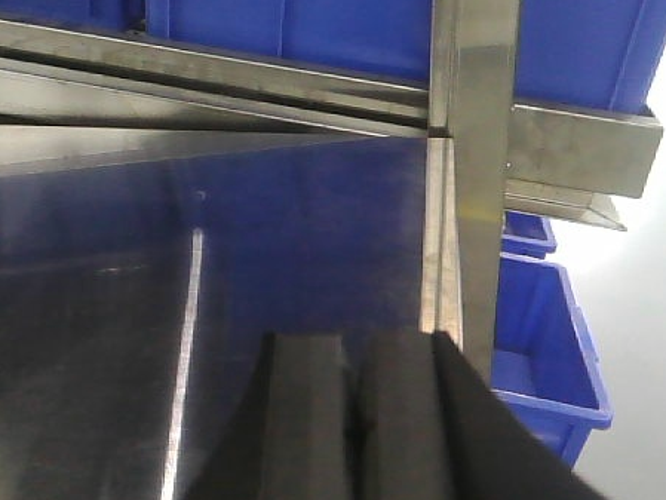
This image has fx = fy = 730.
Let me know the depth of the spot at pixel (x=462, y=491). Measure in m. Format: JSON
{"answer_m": 0.084}
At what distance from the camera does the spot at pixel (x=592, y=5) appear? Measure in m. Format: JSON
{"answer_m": 0.528}
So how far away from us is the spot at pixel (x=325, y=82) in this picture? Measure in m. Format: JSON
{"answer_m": 0.592}
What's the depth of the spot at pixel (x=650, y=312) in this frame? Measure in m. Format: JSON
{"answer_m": 1.879}
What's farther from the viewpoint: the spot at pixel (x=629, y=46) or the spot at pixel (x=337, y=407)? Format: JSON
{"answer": "spot at pixel (x=629, y=46)"}
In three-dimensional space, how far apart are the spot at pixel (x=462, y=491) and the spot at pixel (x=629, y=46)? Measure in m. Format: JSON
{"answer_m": 0.531}
